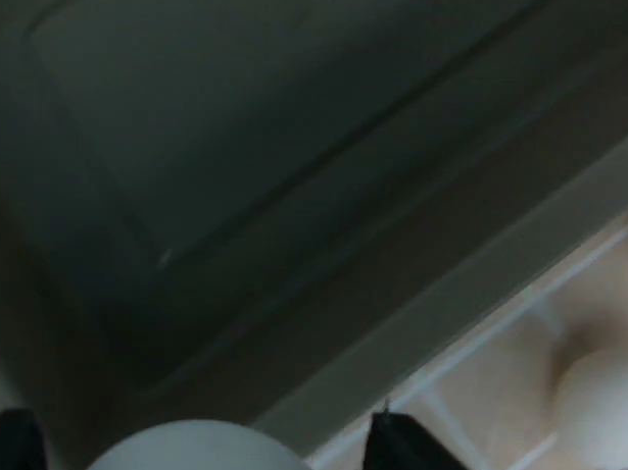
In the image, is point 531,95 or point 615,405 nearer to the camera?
point 615,405

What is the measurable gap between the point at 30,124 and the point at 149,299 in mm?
71

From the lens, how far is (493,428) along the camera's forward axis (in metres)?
0.31

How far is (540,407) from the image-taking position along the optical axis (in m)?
0.32

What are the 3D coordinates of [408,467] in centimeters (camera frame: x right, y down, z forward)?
(1.0, 2.5, 9.9)

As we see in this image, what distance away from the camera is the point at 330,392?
21.6 cm

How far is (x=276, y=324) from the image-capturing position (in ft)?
0.96

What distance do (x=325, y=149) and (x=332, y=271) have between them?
0.04 m

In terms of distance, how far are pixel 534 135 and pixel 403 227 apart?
0.05 m

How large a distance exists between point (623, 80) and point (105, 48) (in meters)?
0.17

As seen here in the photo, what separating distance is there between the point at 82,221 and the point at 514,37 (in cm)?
16.1

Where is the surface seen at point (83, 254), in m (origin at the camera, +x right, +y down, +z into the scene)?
(-0.076, 0.006, 0.297)

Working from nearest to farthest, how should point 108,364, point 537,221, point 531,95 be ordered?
point 537,221
point 108,364
point 531,95

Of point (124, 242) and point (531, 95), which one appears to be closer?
point (124, 242)

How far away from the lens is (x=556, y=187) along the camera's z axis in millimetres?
235

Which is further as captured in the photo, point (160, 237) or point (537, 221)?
point (160, 237)

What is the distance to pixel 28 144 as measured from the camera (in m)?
0.30

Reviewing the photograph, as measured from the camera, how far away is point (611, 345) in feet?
1.06

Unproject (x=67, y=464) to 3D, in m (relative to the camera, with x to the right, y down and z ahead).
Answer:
(-0.056, 0.053, 0.207)

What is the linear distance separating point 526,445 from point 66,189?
0.17 meters

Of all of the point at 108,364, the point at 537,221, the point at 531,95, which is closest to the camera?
the point at 537,221

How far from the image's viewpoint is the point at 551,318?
0.32 metres

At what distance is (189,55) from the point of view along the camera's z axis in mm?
314
